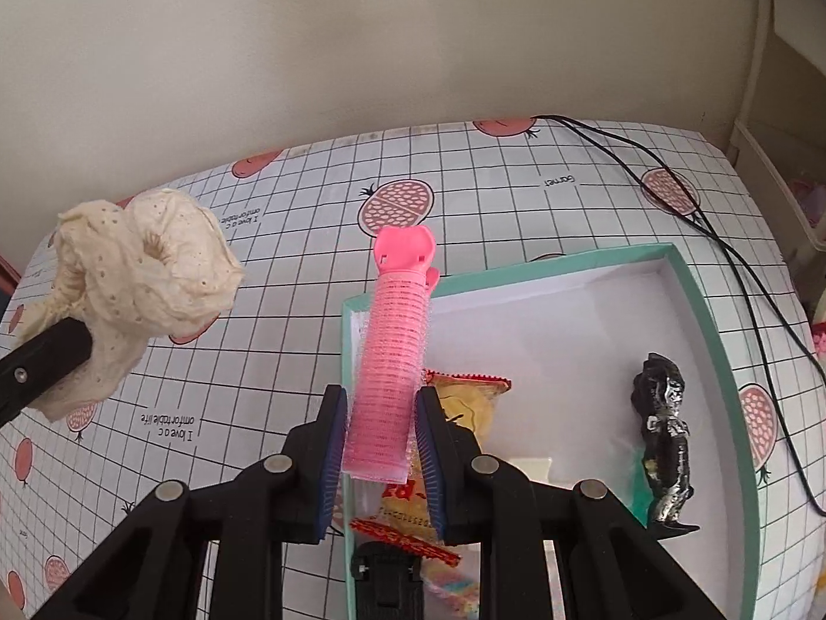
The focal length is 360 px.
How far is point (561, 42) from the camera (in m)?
0.287
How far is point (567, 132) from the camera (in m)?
0.303
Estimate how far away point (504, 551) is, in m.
0.052
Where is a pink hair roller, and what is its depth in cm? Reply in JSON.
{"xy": [394, 341], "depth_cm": 13.4}
